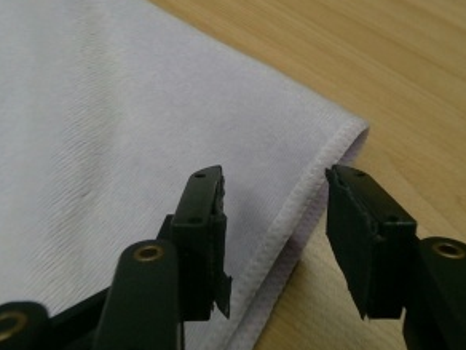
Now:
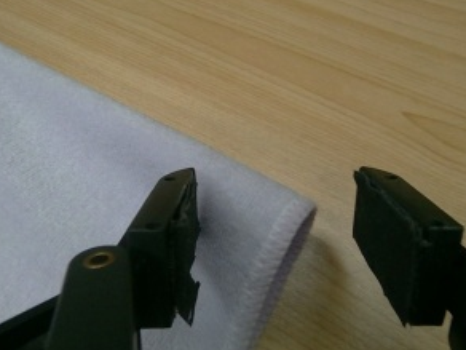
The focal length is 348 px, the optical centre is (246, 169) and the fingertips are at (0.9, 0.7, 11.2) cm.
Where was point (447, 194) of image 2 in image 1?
out of view
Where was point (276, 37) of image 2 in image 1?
[366, 19]
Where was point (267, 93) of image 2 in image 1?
[357, 66]
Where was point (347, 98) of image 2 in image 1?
[427, 82]
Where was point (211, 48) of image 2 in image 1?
[307, 20]
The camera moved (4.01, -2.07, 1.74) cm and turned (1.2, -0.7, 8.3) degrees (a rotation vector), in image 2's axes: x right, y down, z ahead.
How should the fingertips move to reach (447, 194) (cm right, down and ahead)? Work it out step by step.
Same point in image 1: out of view, so can't triangulate
Depth by eye ≈ 13.1 cm
Right of the camera = (x − centre x) × depth / focal length = (447 − 246) × 13.1 / 348 = 7.6 cm
Down from the camera = (y − centre y) × depth / focal length = (194 − 169) × 13.1 / 348 = 0.9 cm
Offset = (right, down, depth) − fingertips = (7.6, 0.9, 13.1) − (0.9, 0.7, 11.2) = (6.7, 0.2, 1.9) cm
Between the fingers? no
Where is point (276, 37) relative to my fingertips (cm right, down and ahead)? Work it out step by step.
Same point in image 1: (366, 19)
Lens distortion: small
With the camera's turn undone = (366, 19) rotated by (-1.2, 0.7, -8.3) degrees = (347, 11)
Parallax in x = 347 − 276 = 71 px
Pixels from centre = 347 − 246 = 101 px
Depth = (focal length × move right − pixels from centre × move ahead) / parallax = (348 × 4.01 − 101 × 1.74) / 71 = (1395.48 − 175.74) / 71 = 1219.74 / 71 = 17.2 cm
Right of the camera = (x − centre x) × depth / focal length = (276 − 246) × 17.2 / 348 = 1.5 cm
Down from the camera = (y − centre y) × depth / focal length = (37 − 169) × 17.2 / 348 = -6.5 cm
Offset = (right, down, depth) − fingertips = (1.5, -6.5, 17.2) − (0.9, 0.7, 11.2) = (0.6, -7.2, 6.0) cm
Between the fingers? no
